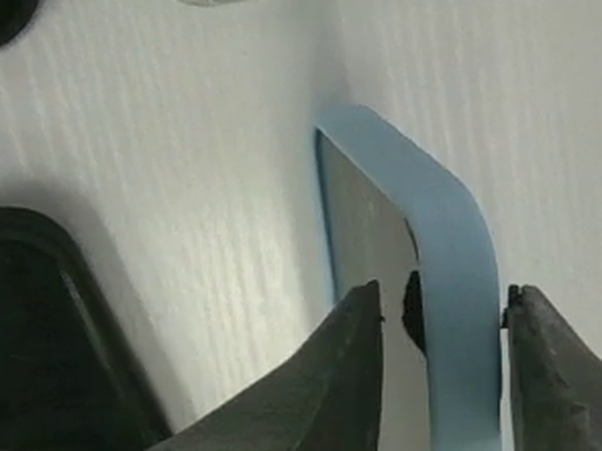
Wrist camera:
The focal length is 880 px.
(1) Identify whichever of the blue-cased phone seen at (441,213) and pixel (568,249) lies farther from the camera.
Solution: pixel (568,249)
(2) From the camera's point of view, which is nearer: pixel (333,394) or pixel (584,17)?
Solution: pixel (333,394)
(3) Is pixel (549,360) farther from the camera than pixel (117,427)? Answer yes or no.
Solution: No.
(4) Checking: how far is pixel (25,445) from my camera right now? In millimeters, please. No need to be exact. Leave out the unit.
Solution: 195
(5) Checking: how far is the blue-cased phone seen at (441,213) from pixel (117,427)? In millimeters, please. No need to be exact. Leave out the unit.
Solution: 99
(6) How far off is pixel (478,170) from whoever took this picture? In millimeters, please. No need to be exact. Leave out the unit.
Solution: 206
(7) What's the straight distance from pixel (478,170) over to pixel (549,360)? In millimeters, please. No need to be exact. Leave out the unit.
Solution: 108
